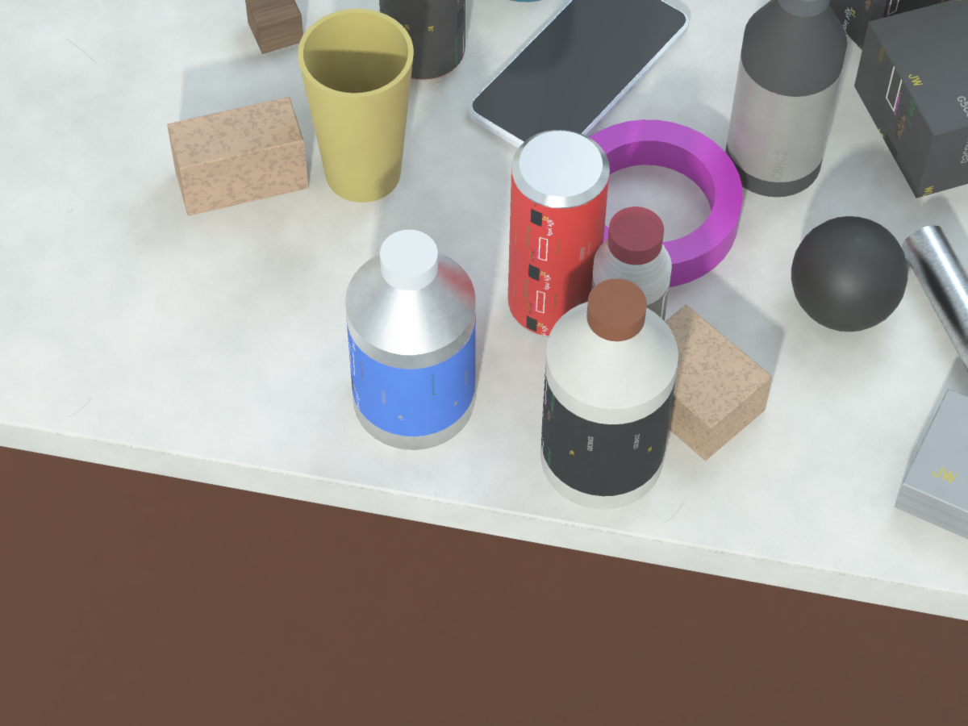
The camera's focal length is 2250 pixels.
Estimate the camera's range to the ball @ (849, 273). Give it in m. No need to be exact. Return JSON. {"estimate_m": 1.3}
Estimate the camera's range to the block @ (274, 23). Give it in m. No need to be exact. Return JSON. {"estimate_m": 1.4}
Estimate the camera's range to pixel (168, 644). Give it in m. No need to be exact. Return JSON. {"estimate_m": 2.2}
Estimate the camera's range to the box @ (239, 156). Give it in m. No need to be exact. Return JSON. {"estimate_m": 1.3}
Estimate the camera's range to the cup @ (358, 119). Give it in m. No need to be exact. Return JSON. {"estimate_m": 1.3}
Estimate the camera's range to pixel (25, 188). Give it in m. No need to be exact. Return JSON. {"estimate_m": 1.4}
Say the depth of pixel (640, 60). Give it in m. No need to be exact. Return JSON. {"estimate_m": 1.4}
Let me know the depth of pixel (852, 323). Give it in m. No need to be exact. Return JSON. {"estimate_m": 1.3}
